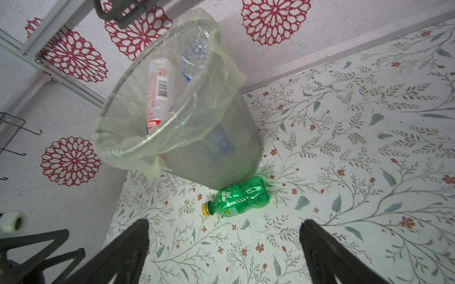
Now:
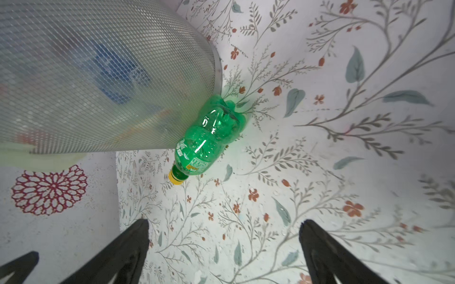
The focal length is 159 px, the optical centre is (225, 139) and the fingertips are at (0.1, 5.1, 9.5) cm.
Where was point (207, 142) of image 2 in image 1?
[244, 201]
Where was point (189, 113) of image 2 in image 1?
[236, 174]
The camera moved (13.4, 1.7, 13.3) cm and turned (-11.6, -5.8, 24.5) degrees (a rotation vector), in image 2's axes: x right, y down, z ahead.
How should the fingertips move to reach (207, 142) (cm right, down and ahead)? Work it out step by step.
In image 1: (244, 201)
Lens distortion: small
With the camera's turn undone = (244, 201) rotated by (11.6, 5.8, -24.5) degrees = (276, 152)
Parallax in x = 276 - 207 = 69 px
Pixels from centre = 276 - 225 = 51 px
Depth = (focal length · move right - pixels from centre · move ahead) / parallax = (159 · 13.4 - 51 · 13.3) / 69 = (2130.6 - 678.3) / 69 = 1452.3 / 69 = 21.0 cm
Right of the camera = (x - centre x) · depth / focal length = (207 - 225) · 21.0 / 159 = -2.4 cm
Down from the camera = (y - centre y) · depth / focal length = (142 - 139) · 21.0 / 159 = 0.4 cm
Offset = (right, down, depth) - fingertips = (-2.4, 0.4, 21.0) - (0.1, 5.1, 9.5) = (-2.5, -4.7, 11.5) cm
Would closing now pinch that exact spot? no
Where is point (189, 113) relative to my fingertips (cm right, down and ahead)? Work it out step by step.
In image 1: (236, 174)
Lens distortion: small
With the camera's turn undone = (236, 174) rotated by (11.6, 5.8, -24.5) degrees = (258, 131)
Parallax in x = 258 - 189 = 69 px
Pixels from centre = 258 - 225 = 33 px
Depth = (focal length · move right - pixels from centre · move ahead) / parallax = (159 · 13.4 - 33 · 13.3) / 69 = (2130.6 - 438.9) / 69 = 1691.7 / 69 = 24.5 cm
Right of the camera ≈ -5.5 cm
Down from the camera ≈ -3.7 cm
Offset = (right, down, depth) - fingertips = (-5.5, -3.7, 24.5) - (0.1, 5.1, 9.5) = (-5.6, -8.8, 15.0) cm
Would closing now pinch that exact spot? no
